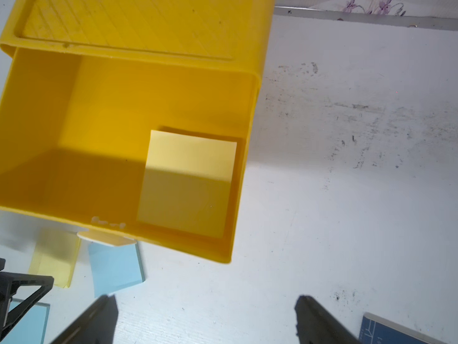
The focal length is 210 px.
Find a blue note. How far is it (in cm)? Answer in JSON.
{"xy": [116, 265], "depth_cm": 32.9}
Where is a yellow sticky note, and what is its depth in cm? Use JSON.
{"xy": [189, 167], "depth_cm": 18.1}
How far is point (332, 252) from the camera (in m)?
0.302
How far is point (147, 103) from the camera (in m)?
0.200
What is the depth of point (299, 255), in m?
0.306
